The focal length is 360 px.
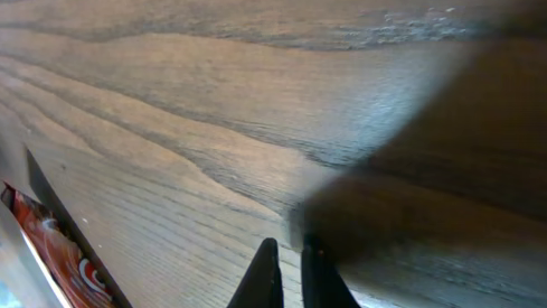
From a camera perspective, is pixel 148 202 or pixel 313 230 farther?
pixel 148 202

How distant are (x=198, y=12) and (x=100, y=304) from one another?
21.8cm

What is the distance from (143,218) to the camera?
163mm

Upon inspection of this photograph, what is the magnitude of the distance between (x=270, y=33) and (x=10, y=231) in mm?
503

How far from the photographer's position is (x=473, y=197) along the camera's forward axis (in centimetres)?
6.3

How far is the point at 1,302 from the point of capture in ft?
3.070

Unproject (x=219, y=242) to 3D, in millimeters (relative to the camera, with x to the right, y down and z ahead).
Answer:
(-18, 30, 128)

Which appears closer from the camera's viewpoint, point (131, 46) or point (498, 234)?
point (498, 234)

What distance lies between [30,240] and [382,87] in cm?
26.3

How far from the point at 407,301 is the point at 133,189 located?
0.118 metres

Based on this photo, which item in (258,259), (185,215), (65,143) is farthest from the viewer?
(65,143)

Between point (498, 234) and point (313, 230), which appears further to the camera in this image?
point (313, 230)

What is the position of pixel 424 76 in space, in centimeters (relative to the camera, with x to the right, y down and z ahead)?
(2.6, -1.3, 6.0)

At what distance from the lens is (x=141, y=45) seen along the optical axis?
0.110 metres

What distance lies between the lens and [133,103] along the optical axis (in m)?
0.128

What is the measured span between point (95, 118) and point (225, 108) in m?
0.084

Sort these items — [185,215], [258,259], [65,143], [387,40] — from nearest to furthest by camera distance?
[387,40], [258,259], [185,215], [65,143]

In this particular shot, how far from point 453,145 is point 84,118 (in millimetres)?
152

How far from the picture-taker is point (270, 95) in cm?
8.5

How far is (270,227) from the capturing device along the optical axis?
106 mm

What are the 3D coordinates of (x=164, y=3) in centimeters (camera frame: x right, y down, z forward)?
(-2.9, -4.0, 9.5)

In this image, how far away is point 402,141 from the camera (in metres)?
0.068

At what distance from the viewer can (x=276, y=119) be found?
0.283 ft
